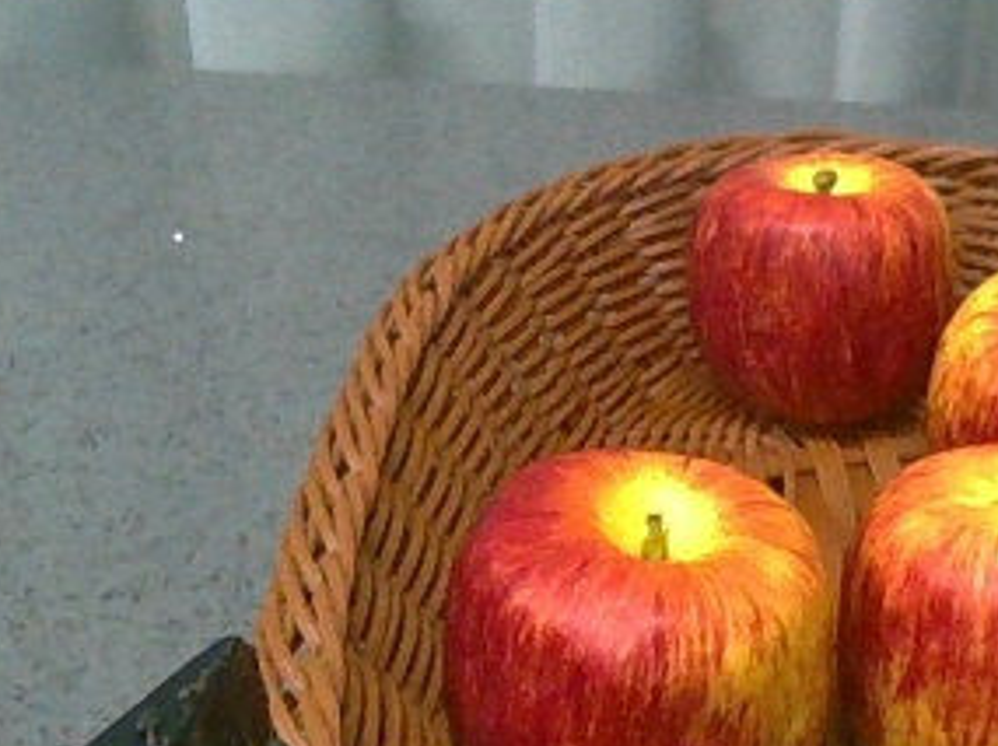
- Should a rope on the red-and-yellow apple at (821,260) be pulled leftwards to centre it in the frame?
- Yes.
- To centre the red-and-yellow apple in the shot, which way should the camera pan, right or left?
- Right.
